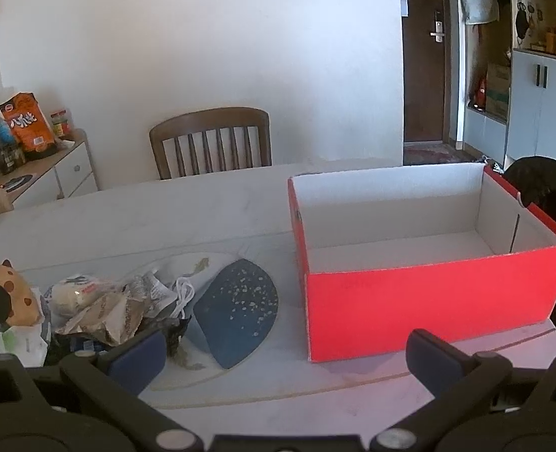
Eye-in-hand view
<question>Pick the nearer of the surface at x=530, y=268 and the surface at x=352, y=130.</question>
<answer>the surface at x=530, y=268</answer>
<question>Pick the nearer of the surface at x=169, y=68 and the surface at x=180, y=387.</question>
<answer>the surface at x=180, y=387</answer>
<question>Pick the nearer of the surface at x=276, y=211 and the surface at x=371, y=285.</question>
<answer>the surface at x=371, y=285</answer>
